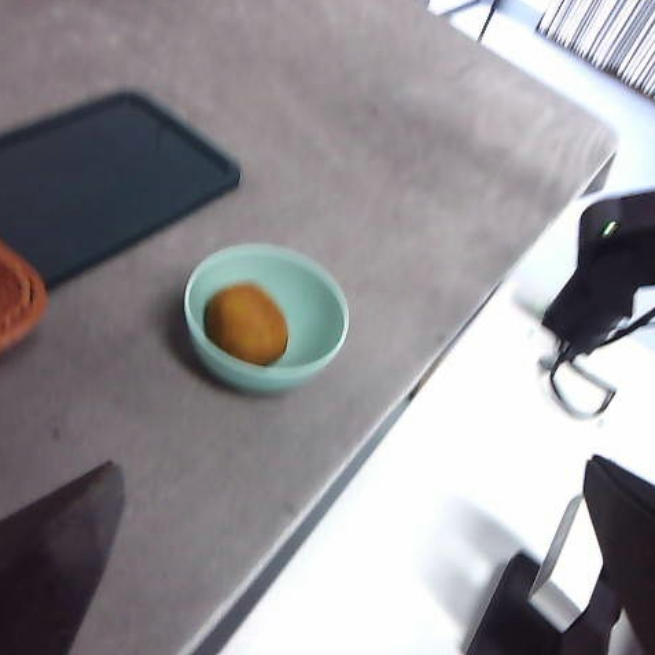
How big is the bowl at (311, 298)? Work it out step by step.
Physical size ≈ 12.1 cm
Edge pixels: (191, 335), (343, 297)
Size in pixels = √((343 − 191)² + (335 − 297)²) = 157 px
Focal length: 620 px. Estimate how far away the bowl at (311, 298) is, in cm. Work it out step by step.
Depth = focal length × physical size ÷ size in pixels = 620 × 12.1 ÷ 157 = 47.8 cm
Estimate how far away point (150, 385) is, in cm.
44.7
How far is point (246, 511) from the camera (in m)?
0.409
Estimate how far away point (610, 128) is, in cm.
97.5
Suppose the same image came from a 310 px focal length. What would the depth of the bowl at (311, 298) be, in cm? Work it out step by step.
Depth = focal length × physical size ÷ size in pixels = 310 × 12.1 ÷ 157 = 23.9 cm
